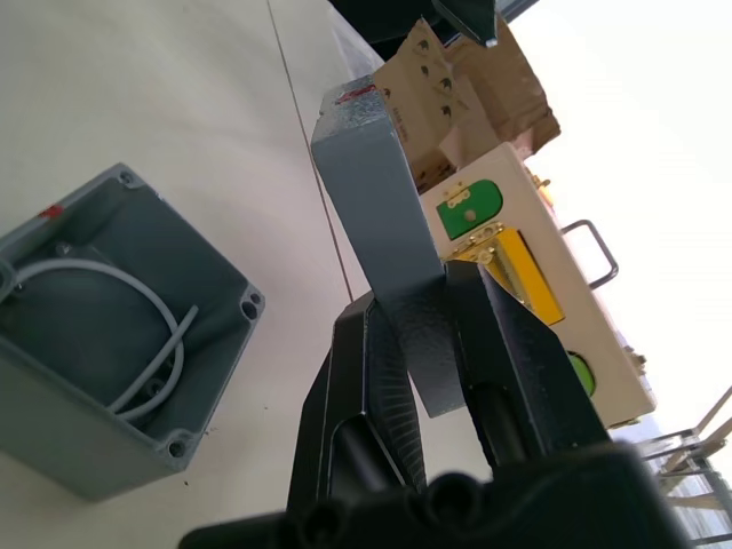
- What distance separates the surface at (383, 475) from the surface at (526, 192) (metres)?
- 0.429 m
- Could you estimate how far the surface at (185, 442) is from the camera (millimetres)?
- 111 mm
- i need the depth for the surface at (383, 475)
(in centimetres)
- 6.5 cm
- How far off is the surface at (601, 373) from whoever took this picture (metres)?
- 0.389 m
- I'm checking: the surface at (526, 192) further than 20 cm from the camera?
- yes
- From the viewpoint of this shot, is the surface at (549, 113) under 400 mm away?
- no
